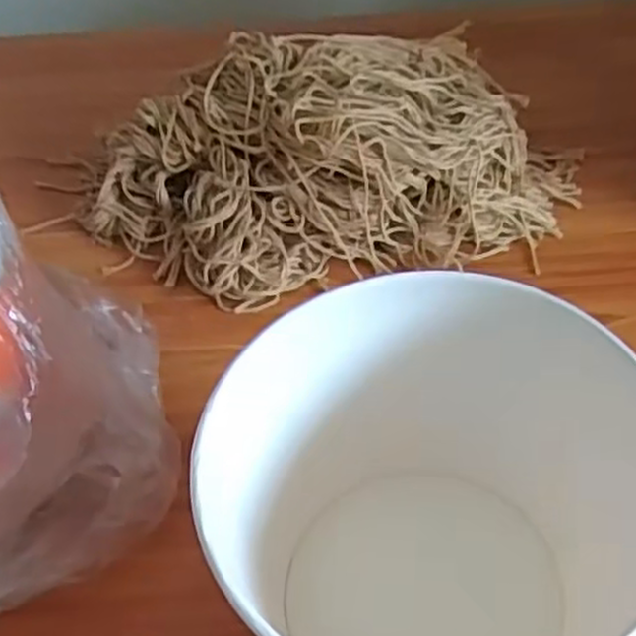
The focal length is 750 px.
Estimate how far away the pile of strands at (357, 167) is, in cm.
47.0
